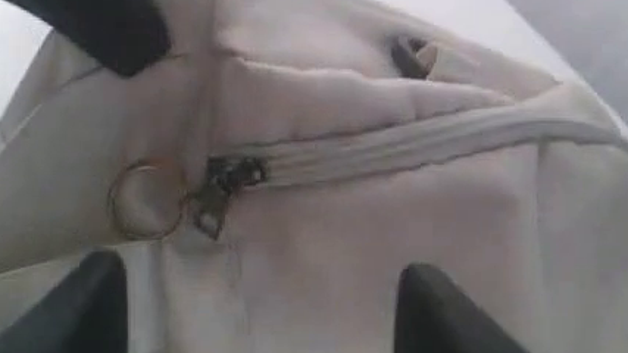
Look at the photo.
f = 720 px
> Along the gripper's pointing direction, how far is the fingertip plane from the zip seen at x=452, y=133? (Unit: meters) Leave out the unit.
0.131
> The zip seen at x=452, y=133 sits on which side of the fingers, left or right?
right
